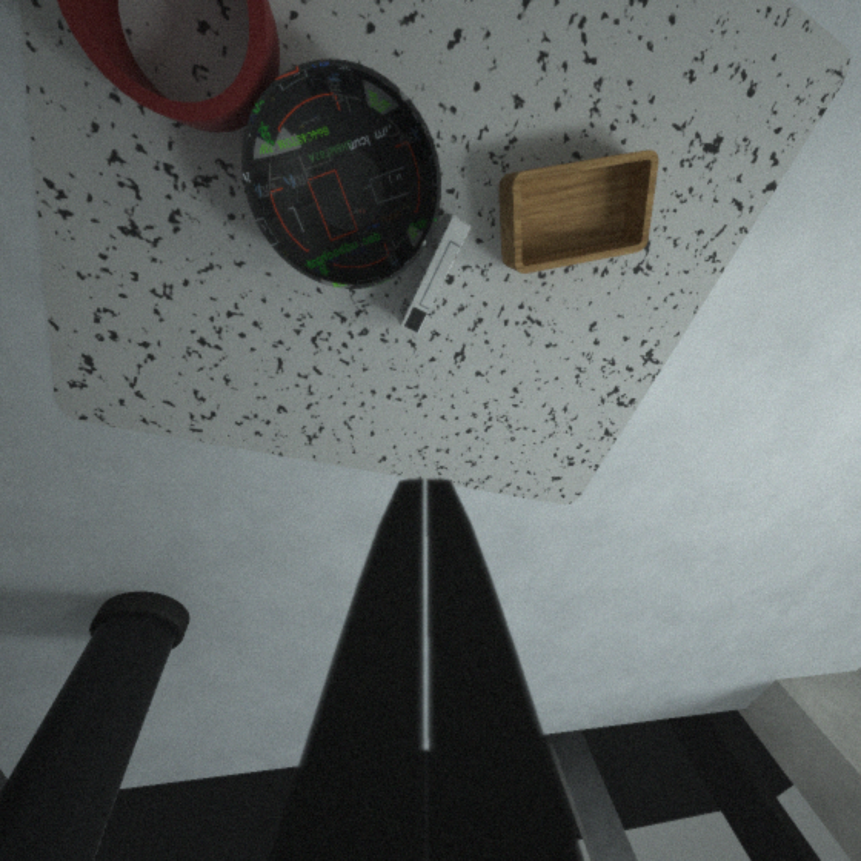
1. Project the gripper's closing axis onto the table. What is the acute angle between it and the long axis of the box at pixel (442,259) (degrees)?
63
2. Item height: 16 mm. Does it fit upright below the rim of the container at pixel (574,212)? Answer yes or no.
Yes.
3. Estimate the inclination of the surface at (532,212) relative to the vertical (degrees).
90
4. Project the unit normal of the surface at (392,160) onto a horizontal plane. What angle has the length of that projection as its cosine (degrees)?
49
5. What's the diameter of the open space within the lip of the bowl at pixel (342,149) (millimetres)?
111
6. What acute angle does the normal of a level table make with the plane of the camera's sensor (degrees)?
58
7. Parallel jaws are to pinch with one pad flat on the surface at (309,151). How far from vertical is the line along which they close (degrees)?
35
